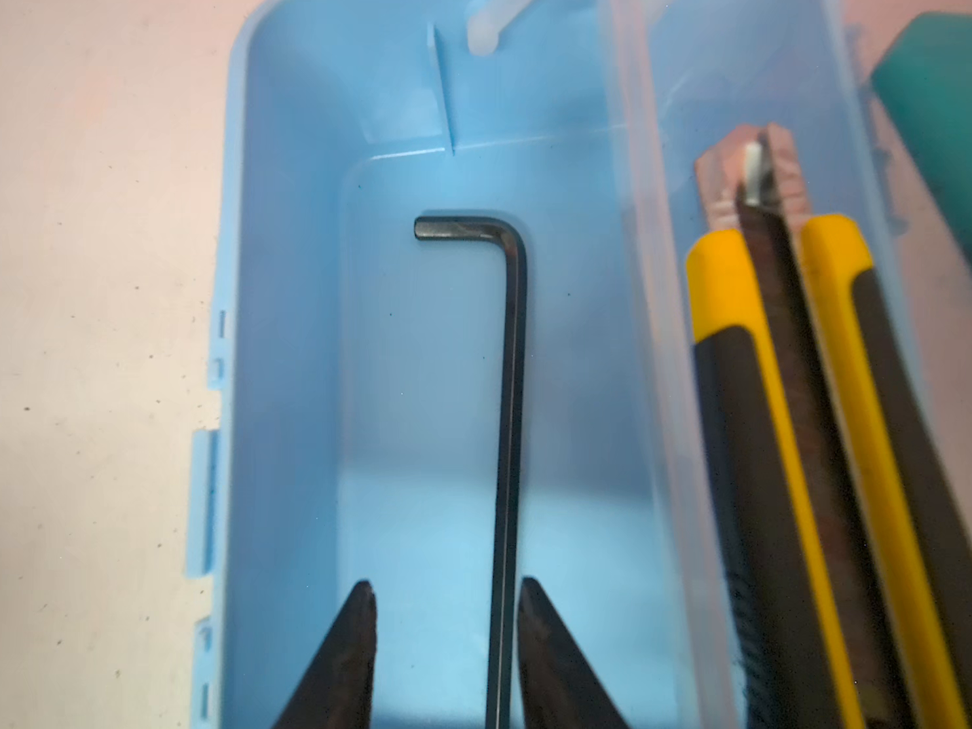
- If a torch held at the camera lights two identical objects, which ends up lit more weakly, the black hex key near x=511, y=403 or the yellow-and-black utility knife near x=787, y=438?
- The black hex key
- Looking from the camera, should the label 'the black hex key near x=511, y=403 is on the left of the yellow-and-black utility knife near x=787, y=438' be rejected?
- No
- If they were matching objects, which would take up more pixels in this wrist-camera shot, the yellow-and-black utility knife near x=787, y=438 or the black hex key near x=511, y=403?
- The yellow-and-black utility knife
- Which half of the frame is the better place to drop a tool that must not touch the part of the box near x=298, y=301, left or right?
- Right
- To stop the yellow-and-black utility knife near x=787, y=438 from being pushed sideways into the black hex key near x=511, y=403, which side of the yellow-and-black utility knife near x=787, y=438 should a stopper go on, right or left, as the camera sees it?
- Left
